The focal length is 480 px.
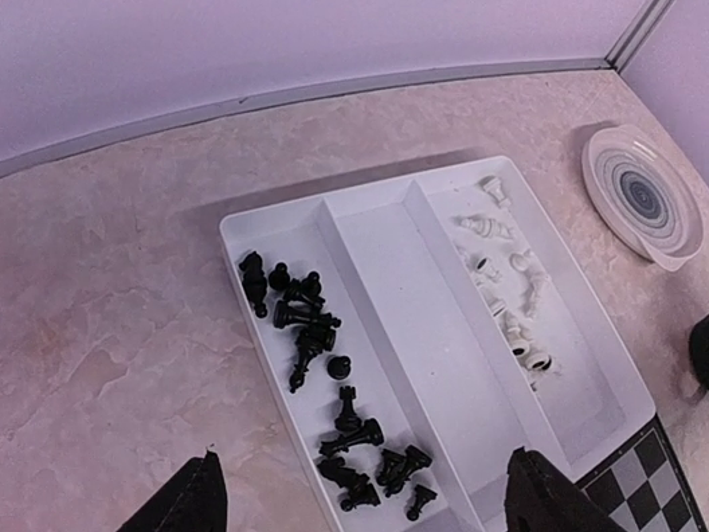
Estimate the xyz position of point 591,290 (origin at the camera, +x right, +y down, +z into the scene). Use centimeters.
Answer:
(19.7, 2.2, 36.1)

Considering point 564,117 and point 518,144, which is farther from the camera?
point 564,117

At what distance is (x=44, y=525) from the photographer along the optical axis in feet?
0.733

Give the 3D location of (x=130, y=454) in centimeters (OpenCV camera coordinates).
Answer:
(-14.1, 12.0, 26.2)

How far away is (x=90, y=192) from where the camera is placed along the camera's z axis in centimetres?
33.9

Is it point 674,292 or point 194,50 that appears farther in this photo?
point 674,292

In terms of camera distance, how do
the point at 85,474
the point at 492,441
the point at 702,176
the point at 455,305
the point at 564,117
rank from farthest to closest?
the point at 702,176
the point at 564,117
the point at 455,305
the point at 492,441
the point at 85,474

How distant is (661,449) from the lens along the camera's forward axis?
32.6 cm

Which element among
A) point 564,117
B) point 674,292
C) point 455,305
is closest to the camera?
point 455,305

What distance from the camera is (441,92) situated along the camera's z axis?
0.492m

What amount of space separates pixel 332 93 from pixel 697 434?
0.510 metres

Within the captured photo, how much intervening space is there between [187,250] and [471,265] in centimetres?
22.6

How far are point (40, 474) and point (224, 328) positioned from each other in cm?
16.5

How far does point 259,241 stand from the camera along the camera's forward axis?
350 mm

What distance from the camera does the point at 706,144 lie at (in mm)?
600

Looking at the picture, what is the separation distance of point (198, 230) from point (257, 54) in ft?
0.616

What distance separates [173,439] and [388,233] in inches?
8.90

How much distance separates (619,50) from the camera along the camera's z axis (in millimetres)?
669

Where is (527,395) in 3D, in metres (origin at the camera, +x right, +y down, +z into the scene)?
(0.123, 0.093, 0.316)

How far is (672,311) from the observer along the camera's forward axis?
0.423 m

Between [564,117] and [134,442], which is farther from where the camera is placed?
[564,117]

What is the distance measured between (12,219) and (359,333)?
11.43 inches

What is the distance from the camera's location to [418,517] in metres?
0.277
